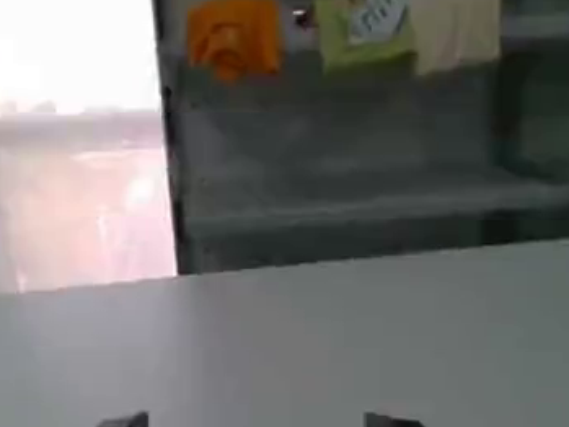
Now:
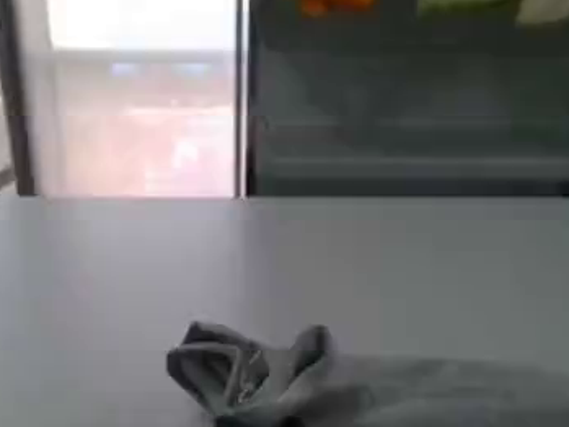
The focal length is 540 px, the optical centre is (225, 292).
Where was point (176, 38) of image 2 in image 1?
[104, 103]
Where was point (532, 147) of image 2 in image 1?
[447, 182]
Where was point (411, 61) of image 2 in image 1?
[328, 110]
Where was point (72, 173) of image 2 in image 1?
[13, 241]
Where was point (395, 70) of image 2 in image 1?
[314, 120]
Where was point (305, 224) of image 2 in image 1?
[216, 304]
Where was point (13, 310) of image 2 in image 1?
out of view
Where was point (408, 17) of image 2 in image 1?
[320, 70]
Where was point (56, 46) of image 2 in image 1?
out of view
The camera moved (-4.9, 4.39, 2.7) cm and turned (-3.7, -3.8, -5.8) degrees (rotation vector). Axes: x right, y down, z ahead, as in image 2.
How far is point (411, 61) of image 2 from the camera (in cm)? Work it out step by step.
Same point in image 1: (328, 110)
Lens distortion: small
Without the rotation = (328, 110) rotated by (3.7, 3.8, 5.8) degrees = (389, 81)
Shift in x = 389 − 411 = -22 px
Pixels from centre = 389 − 225 = 164 px
Depth = (focal length × move right − pixels from centre × move ahead) ÷ shift = (540 × (-4.9) − 164 × 2.7) ÷ (-22) = (-2646 − 442.8) ÷ (-22) = -3088.8 ÷ (-22) = 140.4 cm
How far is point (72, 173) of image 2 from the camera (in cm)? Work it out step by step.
Same point in image 1: (13, 241)
Lens distortion: small
Without the rotation = (13, 241) rotated by (3.7, 3.8, 5.8) degrees = (59, 188)
Shift in y = 188 − 173 = 15 px
Pixels from centre = 188 − 292 = -104 px
Depth = (focal length × move down − pixels from centre × move ahead) ÷ shift = (540 × 4.39 − (-104) × 2.7) ÷ 15 = (2370.6 − (-280.8)) ÷ 15 = 2651.4 ÷ 15 = 176.8 cm
